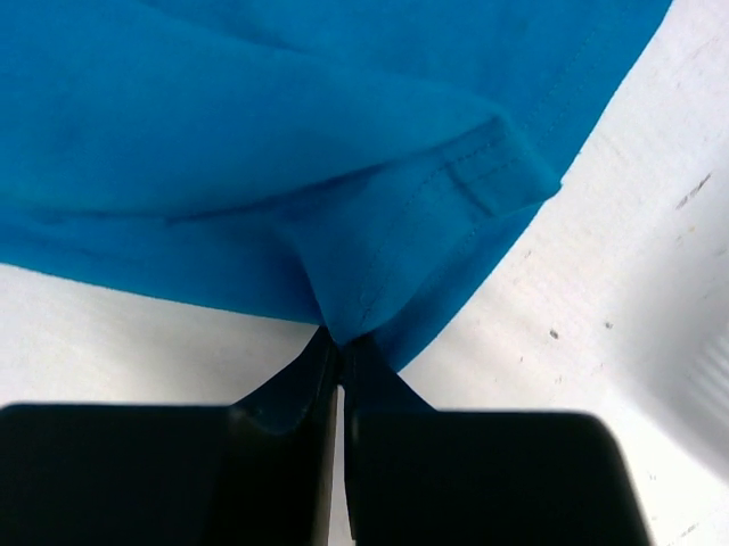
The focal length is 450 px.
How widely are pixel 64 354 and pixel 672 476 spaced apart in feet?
0.83

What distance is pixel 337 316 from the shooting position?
140mm

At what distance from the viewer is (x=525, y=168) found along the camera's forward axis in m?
0.14

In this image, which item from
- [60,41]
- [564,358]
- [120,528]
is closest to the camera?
[120,528]

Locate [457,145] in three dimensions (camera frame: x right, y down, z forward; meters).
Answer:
(0.029, -0.042, 0.139)

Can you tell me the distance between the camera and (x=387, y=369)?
9.9 cm

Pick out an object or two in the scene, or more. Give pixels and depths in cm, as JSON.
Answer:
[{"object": "blue t-shirt", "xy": [228, 114], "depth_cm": 12.4}]

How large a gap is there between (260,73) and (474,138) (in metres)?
0.07

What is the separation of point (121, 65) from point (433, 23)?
0.09m

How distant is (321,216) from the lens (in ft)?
0.46

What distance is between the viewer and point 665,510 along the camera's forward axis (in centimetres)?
20.8

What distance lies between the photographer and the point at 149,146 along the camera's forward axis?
12.2cm

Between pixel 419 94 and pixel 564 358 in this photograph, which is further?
pixel 564 358

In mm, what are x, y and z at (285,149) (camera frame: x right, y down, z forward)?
(-23, -38, 129)

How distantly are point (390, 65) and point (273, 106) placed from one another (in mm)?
35

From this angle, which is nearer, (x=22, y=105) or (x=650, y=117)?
(x=22, y=105)

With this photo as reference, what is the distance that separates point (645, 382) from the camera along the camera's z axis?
180 mm

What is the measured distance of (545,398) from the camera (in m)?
0.17
